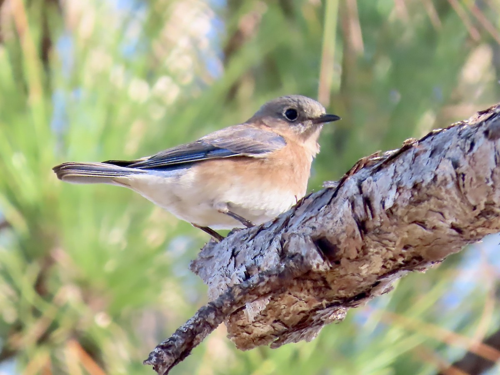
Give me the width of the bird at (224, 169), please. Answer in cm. 5.5 cm
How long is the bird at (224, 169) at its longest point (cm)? 16.0 cm
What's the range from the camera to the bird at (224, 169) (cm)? 48.7 cm
